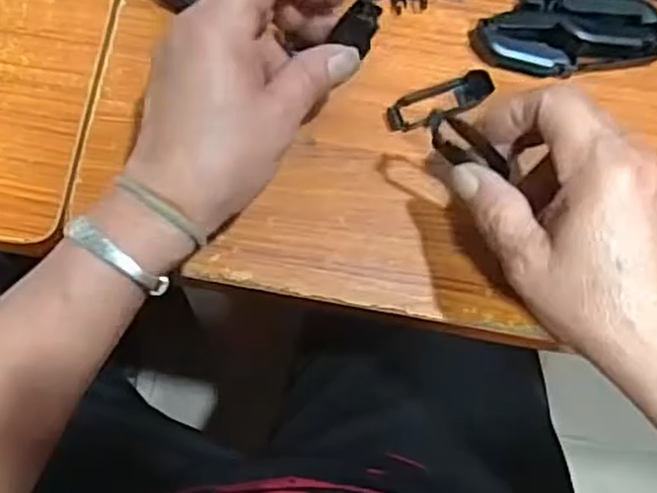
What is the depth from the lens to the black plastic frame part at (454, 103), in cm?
39.2
